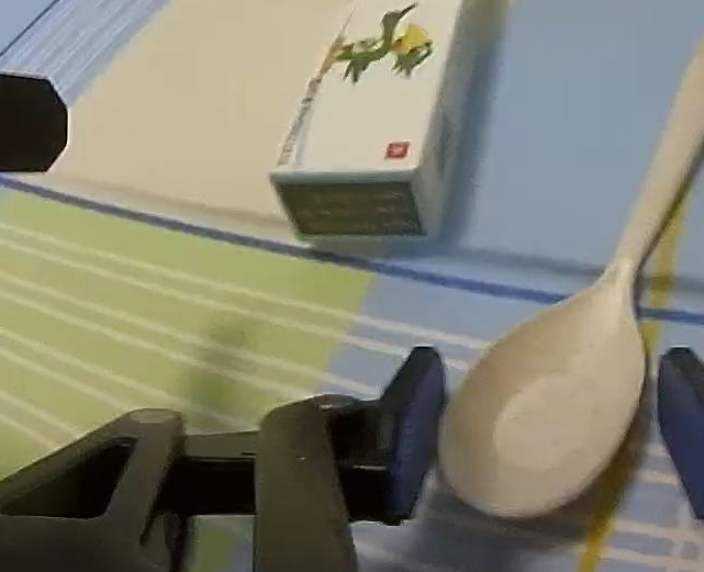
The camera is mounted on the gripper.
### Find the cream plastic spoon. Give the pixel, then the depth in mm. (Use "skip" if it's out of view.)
(675, 170), 193 mm

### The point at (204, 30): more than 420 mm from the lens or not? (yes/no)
No.

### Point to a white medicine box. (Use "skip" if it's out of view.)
(386, 80)

